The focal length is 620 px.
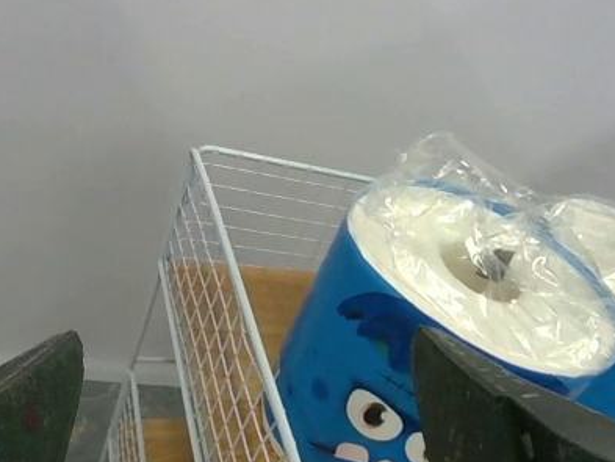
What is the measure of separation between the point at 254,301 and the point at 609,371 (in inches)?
6.85

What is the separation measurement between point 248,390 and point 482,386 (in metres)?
0.192

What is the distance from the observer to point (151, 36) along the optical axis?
52.2cm

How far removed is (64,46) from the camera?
0.506 m

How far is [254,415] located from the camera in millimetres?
265

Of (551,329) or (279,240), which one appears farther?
(279,240)

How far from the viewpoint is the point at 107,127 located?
1.843 ft

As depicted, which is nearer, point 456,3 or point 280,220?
point 456,3

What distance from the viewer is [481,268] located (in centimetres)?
21.9

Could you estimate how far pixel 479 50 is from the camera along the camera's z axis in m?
0.617

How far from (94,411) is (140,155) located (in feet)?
1.072

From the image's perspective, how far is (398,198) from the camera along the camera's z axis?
22.1cm

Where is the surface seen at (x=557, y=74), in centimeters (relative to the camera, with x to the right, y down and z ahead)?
(25.4, -15.9, 65.8)

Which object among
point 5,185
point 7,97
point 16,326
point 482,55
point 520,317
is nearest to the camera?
point 520,317

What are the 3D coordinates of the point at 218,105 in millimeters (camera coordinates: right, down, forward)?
(-85, -117, 579)

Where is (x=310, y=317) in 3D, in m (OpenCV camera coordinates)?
(0.001, 0.034, 0.238)

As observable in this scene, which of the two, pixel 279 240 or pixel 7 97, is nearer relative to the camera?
pixel 7 97

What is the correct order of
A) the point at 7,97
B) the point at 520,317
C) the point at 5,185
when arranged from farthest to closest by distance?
the point at 5,185 → the point at 7,97 → the point at 520,317

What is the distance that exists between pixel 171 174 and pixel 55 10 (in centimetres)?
18.6

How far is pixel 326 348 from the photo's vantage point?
0.229m

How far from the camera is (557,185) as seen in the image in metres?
0.755

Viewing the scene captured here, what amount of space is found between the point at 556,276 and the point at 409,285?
0.075m

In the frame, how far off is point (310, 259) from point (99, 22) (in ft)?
1.170
